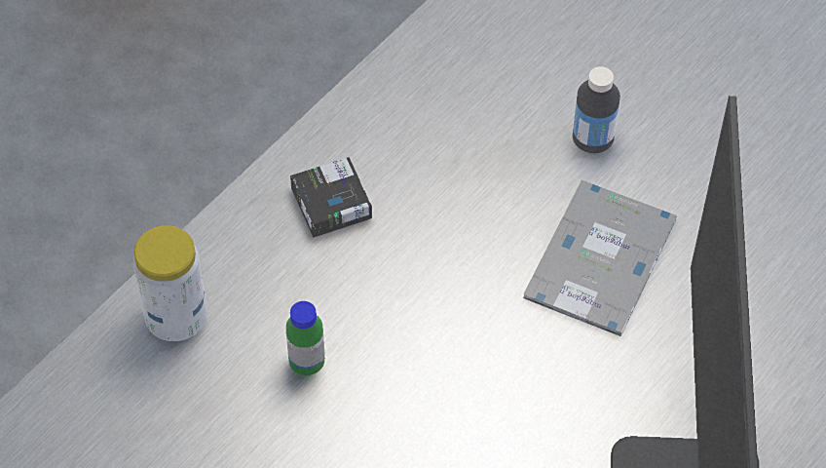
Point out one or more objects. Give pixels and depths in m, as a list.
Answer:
- book [600, 257]: 2.410 m
- jar [169, 283]: 2.244 m

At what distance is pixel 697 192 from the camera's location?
2476 millimetres

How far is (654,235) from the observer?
242.8cm

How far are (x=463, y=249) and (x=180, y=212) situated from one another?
103.9 centimetres

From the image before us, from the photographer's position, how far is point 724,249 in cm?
196.5

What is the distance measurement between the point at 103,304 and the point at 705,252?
742 mm

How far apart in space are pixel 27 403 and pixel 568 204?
27.77 inches

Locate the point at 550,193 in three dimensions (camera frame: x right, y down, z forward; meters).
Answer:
(0.173, -0.051, 2.474)

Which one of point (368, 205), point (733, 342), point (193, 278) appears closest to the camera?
point (733, 342)

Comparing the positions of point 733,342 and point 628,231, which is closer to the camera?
point 733,342

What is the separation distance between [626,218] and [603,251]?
2.25 inches

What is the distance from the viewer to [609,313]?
93.12 inches

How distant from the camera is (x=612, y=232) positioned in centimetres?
243.0

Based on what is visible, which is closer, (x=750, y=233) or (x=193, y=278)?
(x=193, y=278)

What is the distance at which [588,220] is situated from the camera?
8.005 feet

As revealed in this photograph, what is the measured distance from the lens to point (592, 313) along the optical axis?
2.365 m

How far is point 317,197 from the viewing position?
2434 mm

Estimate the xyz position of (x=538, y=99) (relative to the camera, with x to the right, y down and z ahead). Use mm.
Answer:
(162, -174, 2557)
